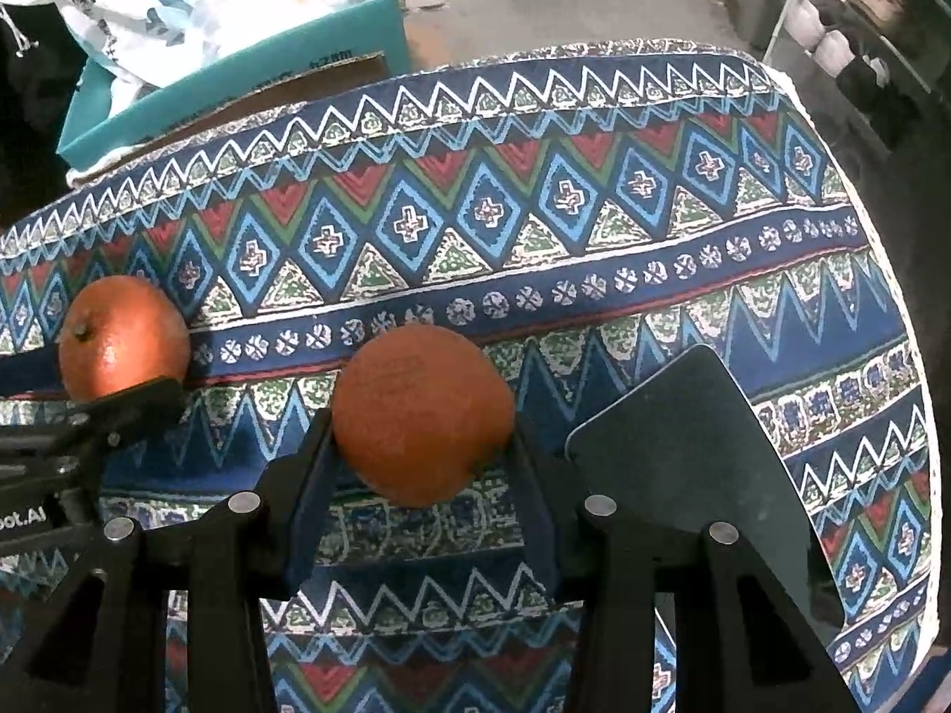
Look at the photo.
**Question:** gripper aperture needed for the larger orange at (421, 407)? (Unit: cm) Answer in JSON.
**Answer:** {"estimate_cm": 4.1}

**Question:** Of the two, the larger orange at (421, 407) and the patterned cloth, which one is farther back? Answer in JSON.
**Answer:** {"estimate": "patterned cloth"}

